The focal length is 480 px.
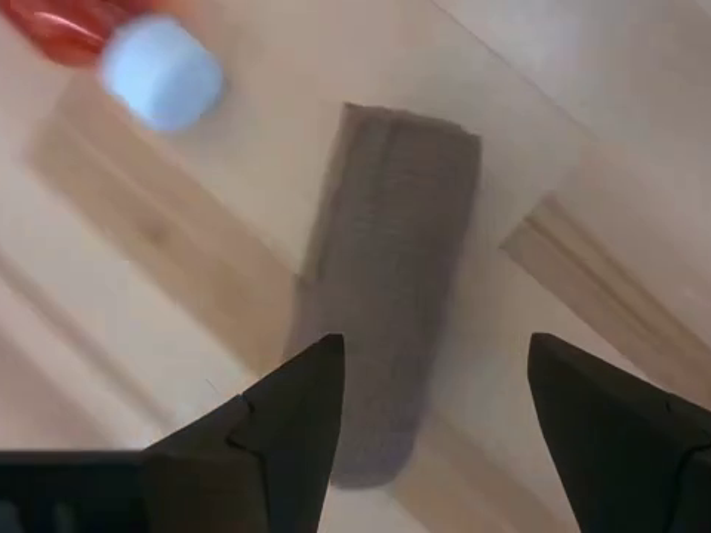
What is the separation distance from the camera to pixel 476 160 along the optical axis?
148 millimetres

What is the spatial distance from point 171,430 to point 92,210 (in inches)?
3.40

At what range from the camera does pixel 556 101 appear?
0.14 metres

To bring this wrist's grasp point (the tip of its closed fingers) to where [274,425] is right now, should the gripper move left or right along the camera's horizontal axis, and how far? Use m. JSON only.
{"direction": "left", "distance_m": 0.029}

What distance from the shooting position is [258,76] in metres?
0.16

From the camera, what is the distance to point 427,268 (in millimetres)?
152

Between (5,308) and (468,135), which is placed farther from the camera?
(5,308)

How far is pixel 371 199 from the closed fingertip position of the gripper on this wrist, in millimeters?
61

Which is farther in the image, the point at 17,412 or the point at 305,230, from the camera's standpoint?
the point at 17,412

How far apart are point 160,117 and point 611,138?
0.14 metres

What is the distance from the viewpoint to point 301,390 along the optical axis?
0.08 metres

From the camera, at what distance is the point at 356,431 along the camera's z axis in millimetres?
162

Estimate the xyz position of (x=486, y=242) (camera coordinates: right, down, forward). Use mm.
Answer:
(42, -8, 150)

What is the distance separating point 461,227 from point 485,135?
0.03m

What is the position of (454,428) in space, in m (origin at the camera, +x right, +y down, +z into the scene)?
(0.034, 0.055, 0.160)

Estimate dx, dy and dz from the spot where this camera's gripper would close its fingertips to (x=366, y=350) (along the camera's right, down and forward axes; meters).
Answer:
(-0.015, 0.008, 0.050)

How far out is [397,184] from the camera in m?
0.15

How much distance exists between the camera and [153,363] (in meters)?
0.18

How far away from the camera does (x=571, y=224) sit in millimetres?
144

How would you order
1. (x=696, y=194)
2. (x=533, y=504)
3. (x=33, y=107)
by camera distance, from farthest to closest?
(x=33, y=107) > (x=533, y=504) > (x=696, y=194)

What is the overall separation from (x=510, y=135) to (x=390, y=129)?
3.7 cm

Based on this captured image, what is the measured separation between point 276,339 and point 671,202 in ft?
0.44

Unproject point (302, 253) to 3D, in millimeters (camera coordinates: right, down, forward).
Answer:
(-17, -4, 165)

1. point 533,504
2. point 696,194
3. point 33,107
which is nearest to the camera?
point 696,194

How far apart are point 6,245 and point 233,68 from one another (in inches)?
4.44

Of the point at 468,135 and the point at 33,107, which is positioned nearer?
the point at 468,135

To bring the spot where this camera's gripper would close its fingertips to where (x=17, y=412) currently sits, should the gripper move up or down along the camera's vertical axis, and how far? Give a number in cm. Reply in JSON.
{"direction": "down", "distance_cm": 3.9}
